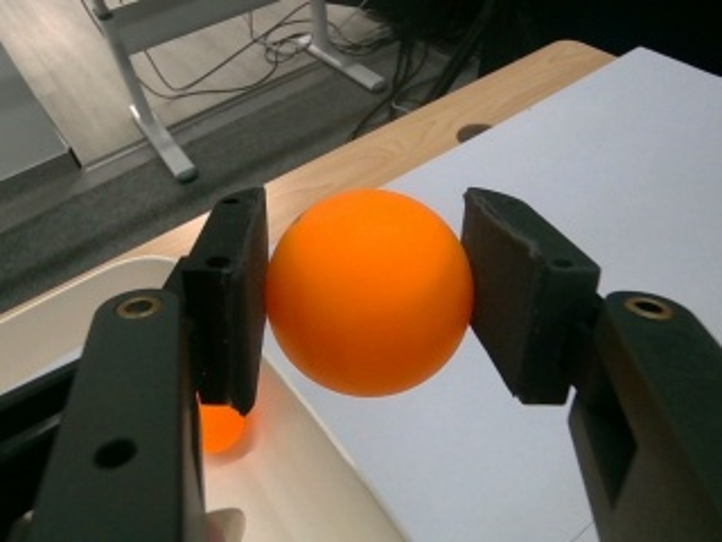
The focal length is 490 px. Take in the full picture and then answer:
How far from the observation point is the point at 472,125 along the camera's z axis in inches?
22.55

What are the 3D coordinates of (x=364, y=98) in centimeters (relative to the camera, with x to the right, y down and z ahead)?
(1.0, -66.0, 187.3)

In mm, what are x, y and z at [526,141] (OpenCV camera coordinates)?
(170, -134, 514)

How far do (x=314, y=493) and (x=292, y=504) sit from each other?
1.5cm

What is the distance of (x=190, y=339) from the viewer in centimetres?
7.8

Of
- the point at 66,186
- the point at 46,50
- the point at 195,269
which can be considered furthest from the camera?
the point at 46,50

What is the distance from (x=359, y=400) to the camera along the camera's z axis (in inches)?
13.08

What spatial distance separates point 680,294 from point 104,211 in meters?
1.565

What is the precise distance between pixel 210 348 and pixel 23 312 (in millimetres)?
177

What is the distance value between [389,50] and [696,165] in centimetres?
185.1

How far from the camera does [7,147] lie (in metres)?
1.515

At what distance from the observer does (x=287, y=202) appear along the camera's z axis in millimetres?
501

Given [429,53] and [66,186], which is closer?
[66,186]

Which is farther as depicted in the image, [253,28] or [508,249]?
[253,28]

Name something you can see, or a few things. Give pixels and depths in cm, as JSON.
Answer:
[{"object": "orange ball", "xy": [368, 292], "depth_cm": 9.7}]

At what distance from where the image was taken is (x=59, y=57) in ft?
7.382

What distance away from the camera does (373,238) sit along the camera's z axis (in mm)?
102

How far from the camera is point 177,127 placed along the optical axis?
1.803m
